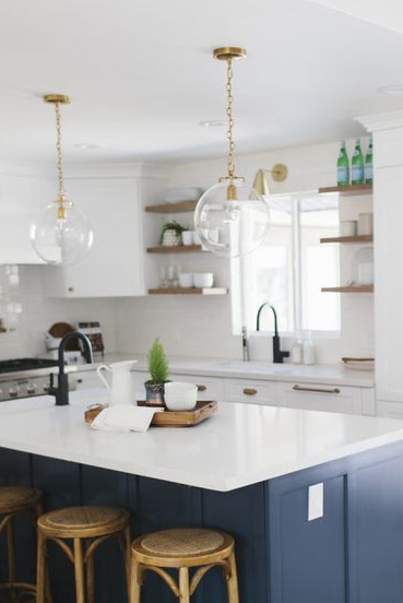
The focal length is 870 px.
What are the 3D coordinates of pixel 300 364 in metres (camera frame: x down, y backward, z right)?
(0.44, -6.09, 0.70)

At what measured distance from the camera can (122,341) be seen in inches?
297

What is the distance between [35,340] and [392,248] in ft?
10.7

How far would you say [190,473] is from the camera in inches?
112

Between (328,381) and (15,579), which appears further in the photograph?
(328,381)

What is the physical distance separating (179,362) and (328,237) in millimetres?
1484

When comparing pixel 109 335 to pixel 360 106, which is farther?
pixel 109 335

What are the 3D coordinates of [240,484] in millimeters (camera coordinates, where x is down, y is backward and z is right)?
(586, -2763, 125)

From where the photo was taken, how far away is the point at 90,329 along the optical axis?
287 inches

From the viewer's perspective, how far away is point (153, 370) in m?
3.93

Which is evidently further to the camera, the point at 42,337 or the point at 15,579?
the point at 42,337

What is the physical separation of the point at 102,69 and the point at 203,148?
231cm

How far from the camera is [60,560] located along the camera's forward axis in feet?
12.8

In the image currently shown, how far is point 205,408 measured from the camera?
389 cm

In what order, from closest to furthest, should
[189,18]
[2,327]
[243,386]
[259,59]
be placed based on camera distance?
[189,18] < [259,59] < [243,386] < [2,327]

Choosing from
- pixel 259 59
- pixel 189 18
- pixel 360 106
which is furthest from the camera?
pixel 360 106

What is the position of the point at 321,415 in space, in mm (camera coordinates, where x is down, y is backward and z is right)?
(513, -3883, 540)

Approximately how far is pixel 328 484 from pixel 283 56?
175 cm

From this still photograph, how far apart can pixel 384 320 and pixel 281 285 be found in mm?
1609

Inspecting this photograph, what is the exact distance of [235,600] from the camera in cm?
296

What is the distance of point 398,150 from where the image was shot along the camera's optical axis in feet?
16.0

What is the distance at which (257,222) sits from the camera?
3534 mm

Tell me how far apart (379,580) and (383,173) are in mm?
2418
